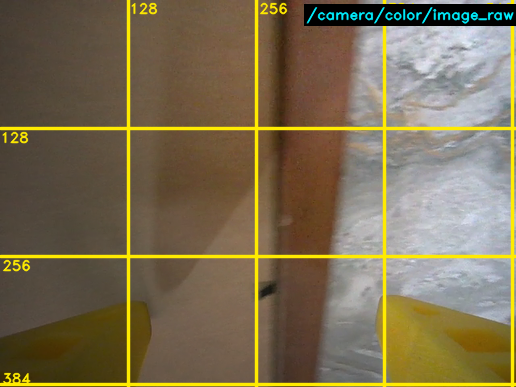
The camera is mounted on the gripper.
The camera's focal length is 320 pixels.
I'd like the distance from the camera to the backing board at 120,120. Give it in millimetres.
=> 79mm.
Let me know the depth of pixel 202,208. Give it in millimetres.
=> 95mm.
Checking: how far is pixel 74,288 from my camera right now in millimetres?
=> 98mm.
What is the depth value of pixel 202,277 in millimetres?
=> 106mm.
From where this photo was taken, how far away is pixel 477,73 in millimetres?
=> 90mm.
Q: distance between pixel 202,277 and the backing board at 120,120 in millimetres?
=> 56mm.
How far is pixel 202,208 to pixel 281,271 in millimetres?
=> 37mm.
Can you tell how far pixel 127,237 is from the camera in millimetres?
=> 94mm.
